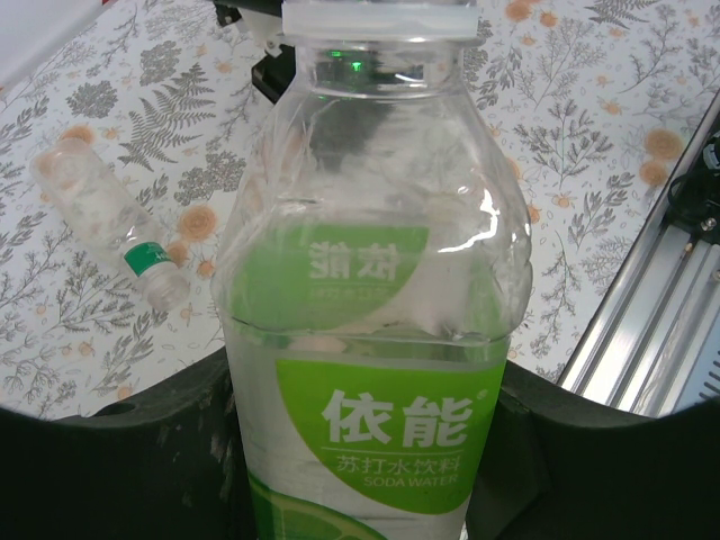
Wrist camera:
Pushing the soda bottle at <374, 278> in a straight line until it touches the labelled bottle at <118, 231>: which way does the soda bottle at <374, 278> travel in the camera's view, left or right?
left
Suppose the camera faces due south. Is the labelled bottle at <118, 231> on the west or east side of the soda bottle at <374, 278>?
east
Suppose the lens is sharp at the distance of the soda bottle at <374, 278>. Is the labelled bottle at <118, 231> blurry from being behind the focus or in front of the focus?
behind the focus
